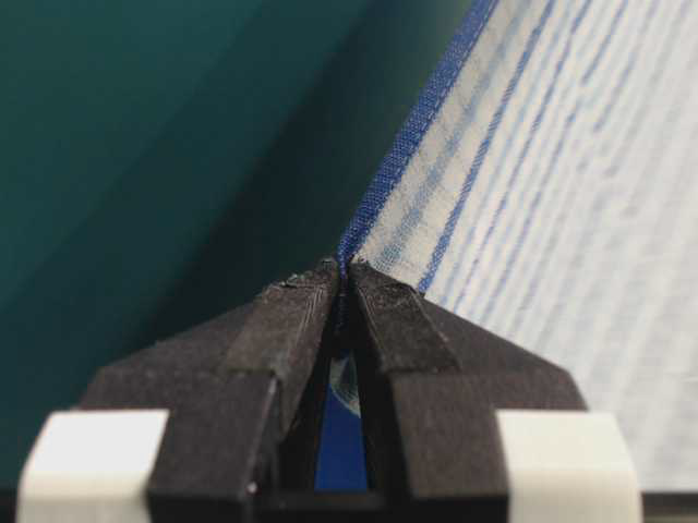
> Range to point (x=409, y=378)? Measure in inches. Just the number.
3.3
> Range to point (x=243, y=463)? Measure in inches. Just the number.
2.8
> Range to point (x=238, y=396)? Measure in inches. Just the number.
3.2
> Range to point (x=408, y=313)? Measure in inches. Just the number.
4.6
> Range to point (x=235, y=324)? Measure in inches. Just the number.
4.2
